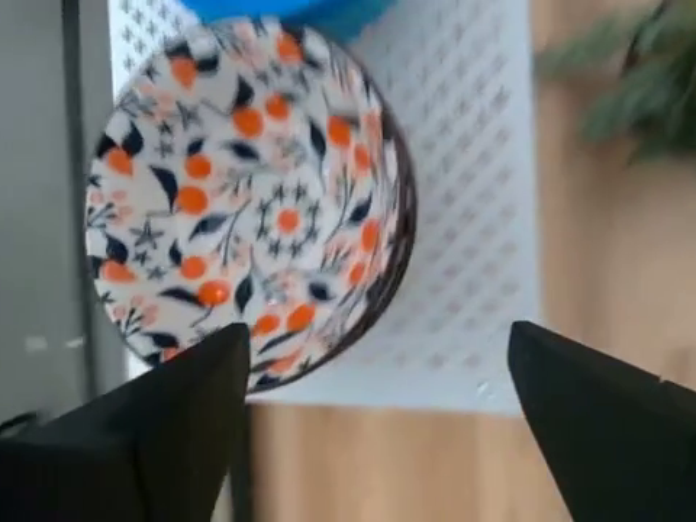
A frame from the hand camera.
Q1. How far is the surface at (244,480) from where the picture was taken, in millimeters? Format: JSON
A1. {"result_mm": 393}

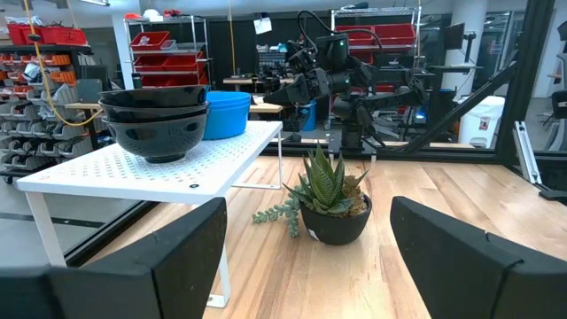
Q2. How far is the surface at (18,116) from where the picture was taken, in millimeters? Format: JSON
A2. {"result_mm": 2554}

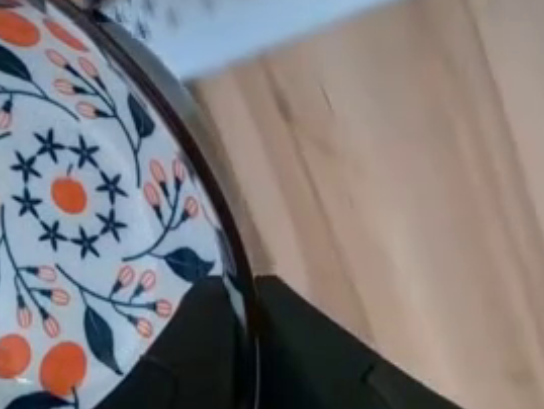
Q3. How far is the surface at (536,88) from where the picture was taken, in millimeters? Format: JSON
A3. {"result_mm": 339}

